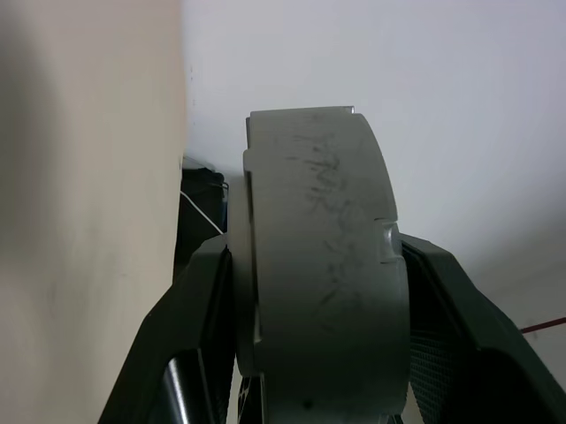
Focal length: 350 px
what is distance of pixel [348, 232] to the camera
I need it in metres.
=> I'd estimate 0.071 metres.
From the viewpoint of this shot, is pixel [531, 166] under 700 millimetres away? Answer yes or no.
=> No
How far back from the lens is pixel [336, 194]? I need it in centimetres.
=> Maybe 7.5 centimetres.
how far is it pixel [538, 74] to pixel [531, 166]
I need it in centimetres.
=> I'd say 25.9 centimetres.
